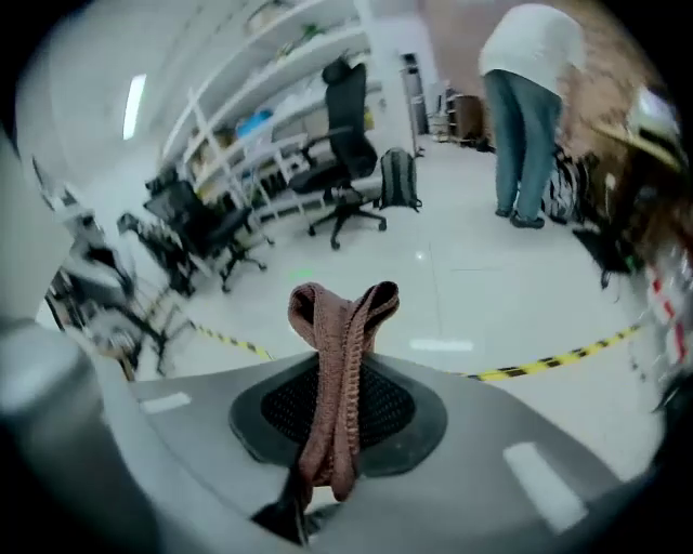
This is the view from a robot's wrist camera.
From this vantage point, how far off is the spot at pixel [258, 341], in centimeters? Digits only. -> 76.2
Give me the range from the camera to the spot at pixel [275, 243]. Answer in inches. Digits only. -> 58.2
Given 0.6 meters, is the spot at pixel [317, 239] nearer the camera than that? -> No.
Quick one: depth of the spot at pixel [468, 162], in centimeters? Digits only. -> 160.8
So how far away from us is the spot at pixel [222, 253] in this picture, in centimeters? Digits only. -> 198.2
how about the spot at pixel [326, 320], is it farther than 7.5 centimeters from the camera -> Yes.
